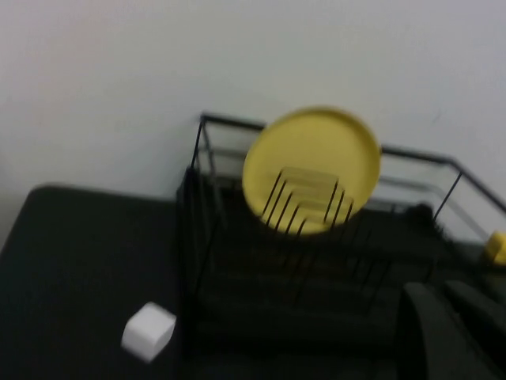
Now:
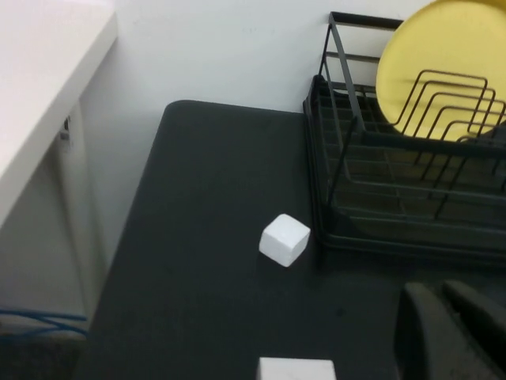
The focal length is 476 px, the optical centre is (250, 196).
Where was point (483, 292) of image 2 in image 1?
[336, 377]
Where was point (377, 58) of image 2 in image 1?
[243, 157]
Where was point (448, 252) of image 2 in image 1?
[305, 339]
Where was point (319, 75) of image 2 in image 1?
[192, 168]
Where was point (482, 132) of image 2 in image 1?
[335, 224]
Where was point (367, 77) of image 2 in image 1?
[236, 173]
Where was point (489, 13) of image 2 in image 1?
[335, 125]
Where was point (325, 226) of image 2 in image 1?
[192, 315]
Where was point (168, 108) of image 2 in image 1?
[32, 191]
